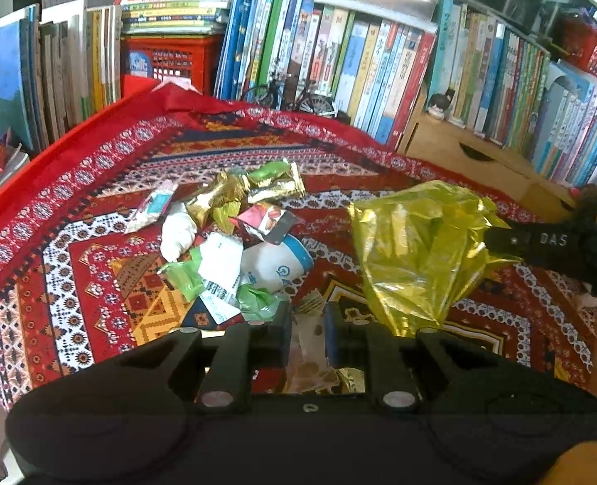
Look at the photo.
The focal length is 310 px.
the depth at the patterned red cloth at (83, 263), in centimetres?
28.0

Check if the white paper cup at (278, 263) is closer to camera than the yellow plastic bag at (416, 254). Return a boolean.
False

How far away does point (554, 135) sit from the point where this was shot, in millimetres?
383

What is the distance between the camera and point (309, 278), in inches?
12.6

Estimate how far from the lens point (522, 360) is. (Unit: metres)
0.284

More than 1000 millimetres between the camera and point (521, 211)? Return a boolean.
False

